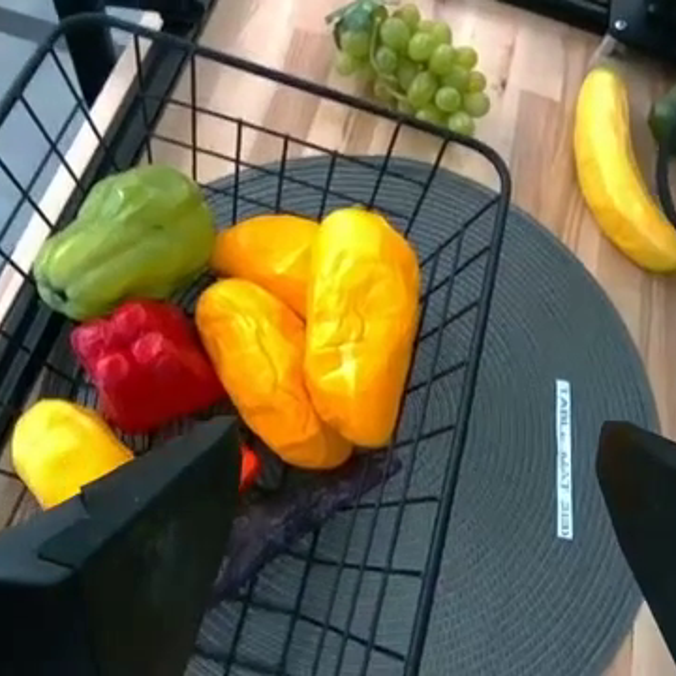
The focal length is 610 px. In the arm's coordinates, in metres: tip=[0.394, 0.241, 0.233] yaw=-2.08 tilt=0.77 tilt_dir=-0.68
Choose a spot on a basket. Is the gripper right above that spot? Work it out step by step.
Basket: pixel (0, 338)
Spot straight below the gripper: (329, 552)
Error right in the picture ≈ -0.181 m
Error up in the picture ≈ 0.105 m
Picture right, in the arm's axes = (cos(yaw), sin(yaw)) = (cos(-2.08), sin(-2.08)) = (-0.487, -0.873)
Picture up, in the arm's axes = (-sin(yaw), cos(yaw)) = (0.873, -0.487)
Move = error right * picture right + error up * picture up = -0.181 * (-0.487, -0.873) + 0.105 * (0.873, -0.487) = (0.180, 0.107) m
Target = tip + move = (0.394, 0.241) + (0.180, 0.107) = (0.574, 0.348) m
Distance to move = sqrt(0.180^2 + 0.107^2) = 0.209 m
Lined up (within 0.02 m)? 0.209 >= 0.02, so no
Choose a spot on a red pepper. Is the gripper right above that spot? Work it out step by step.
Red pepper: pixel (138, 348)
Spot straight below the gripper: (329, 552)
Error right in the picture ≈ -0.096 m
Error up in the picture ≈ 0.082 m
Picture right, in the arm's axes = (cos(yaw), sin(yaw)) = (cos(-2.08), sin(-2.08)) = (-0.487, -0.873)
Picture up, in the arm's axes = (-sin(yaw), cos(yaw)) = (0.873, -0.487)
Move = error right * picture right + error up * picture up = -0.096 * (-0.487, -0.873) + 0.082 * (0.873, -0.487) = (0.118, 0.044) m
Target = tip + move = (0.394, 0.241) + (0.118, 0.044) = (0.512, 0.285) m
Distance to move = sqrt(0.118^2 + 0.044^2) = 0.126 m
Lined up (within 0.02 m)? 0.126 >= 0.02, so no
